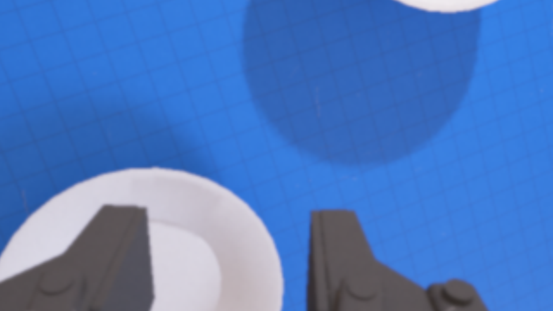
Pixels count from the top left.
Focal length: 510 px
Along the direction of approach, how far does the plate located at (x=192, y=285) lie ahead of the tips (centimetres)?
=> That'd be 13 centimetres.
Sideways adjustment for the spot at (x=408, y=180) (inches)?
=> Close to 3 inches right.
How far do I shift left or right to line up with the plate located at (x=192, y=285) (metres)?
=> 0.04 metres left or so.
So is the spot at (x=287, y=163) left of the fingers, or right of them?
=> right
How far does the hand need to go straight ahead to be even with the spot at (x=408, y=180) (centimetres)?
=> Around 17 centimetres forward.
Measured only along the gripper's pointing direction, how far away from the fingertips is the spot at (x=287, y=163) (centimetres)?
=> It's 16 centimetres.
